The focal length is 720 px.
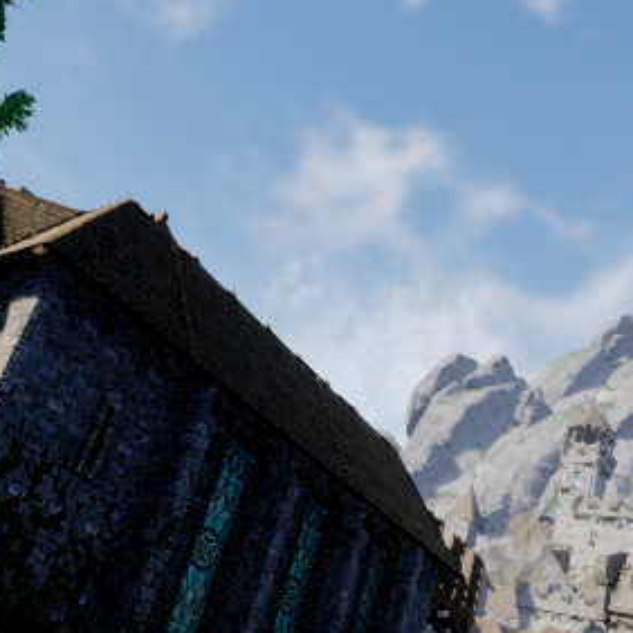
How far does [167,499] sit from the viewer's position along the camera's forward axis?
41.0ft

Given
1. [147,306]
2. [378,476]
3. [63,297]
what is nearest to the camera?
[63,297]

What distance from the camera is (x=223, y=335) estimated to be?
15216 millimetres

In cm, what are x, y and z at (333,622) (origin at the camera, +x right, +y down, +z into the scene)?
(33, 713, 1604)

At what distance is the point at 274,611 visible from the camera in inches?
576

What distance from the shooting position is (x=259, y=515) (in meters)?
14.7

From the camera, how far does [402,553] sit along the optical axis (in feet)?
62.3

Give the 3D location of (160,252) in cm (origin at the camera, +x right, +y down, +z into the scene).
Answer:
(-330, -125, 1477)

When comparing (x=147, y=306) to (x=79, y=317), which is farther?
(x=147, y=306)

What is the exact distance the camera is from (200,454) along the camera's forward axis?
13.2 m

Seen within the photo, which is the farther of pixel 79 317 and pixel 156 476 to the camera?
pixel 156 476

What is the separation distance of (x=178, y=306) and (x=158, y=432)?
256 centimetres

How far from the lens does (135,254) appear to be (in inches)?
535

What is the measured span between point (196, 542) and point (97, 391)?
11.5ft

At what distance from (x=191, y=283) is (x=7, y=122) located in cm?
930

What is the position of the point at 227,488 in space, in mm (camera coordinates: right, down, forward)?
(-1877, 3565, 14305)

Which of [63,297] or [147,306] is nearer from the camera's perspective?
[63,297]

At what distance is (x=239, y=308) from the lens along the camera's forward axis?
17.2 metres

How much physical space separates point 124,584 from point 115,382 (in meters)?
3.57

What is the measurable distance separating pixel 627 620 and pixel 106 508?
41.2 m

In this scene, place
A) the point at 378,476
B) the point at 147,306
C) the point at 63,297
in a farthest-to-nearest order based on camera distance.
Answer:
the point at 378,476, the point at 147,306, the point at 63,297

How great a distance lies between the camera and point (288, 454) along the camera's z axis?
15.7 meters

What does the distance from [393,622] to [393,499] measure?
3238 millimetres
